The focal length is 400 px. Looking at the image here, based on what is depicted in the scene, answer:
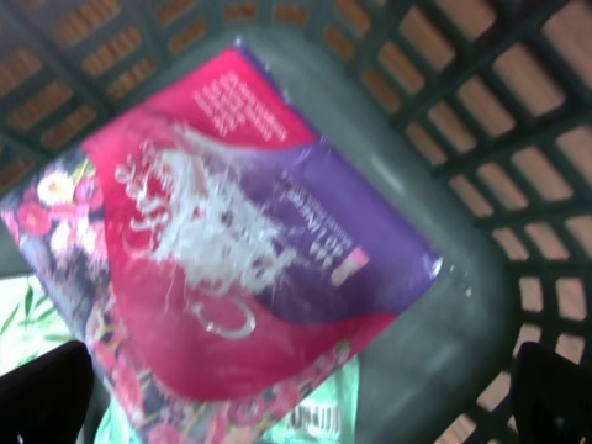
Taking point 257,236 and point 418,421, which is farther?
point 418,421

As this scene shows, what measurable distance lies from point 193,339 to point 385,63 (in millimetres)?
145

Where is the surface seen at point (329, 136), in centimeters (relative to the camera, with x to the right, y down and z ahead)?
(1.9, -4.7, 22.2)

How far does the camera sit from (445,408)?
0.689 ft

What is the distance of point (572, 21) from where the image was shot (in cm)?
11.1

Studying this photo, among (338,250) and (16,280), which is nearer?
(338,250)

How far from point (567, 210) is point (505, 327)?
83 millimetres

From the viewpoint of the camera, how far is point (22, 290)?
19.1 centimetres

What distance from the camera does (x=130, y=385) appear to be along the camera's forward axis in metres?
0.129

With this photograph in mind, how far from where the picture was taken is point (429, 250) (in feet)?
0.502

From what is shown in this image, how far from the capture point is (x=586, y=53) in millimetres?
114

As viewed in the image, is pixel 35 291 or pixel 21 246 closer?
pixel 21 246

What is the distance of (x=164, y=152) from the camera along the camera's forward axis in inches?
6.03

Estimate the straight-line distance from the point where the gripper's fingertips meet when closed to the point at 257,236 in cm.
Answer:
5.7

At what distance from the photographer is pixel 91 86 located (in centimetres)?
17.1

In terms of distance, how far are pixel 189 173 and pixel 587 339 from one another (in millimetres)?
182

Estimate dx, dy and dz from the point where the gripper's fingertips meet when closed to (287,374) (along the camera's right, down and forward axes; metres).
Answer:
(-0.001, 0.017, 0.038)

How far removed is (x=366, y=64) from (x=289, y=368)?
5.71 inches

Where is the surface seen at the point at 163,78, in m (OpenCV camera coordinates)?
(-0.067, -0.072, 0.201)

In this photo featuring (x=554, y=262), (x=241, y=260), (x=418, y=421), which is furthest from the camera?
(x=418, y=421)

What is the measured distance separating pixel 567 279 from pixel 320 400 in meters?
0.127

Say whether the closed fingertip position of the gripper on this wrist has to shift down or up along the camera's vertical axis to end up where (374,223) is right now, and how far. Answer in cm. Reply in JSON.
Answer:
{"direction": "up", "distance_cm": 3.3}

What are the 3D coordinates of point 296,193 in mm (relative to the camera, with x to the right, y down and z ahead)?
(0, -11, 152)

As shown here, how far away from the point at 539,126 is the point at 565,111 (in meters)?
0.012

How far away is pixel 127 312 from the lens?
0.135 meters

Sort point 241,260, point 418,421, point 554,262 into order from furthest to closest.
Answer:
point 418,421
point 554,262
point 241,260

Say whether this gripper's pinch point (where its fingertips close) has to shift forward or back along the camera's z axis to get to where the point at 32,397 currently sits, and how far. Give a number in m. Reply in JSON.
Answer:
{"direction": "back", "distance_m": 0.020}
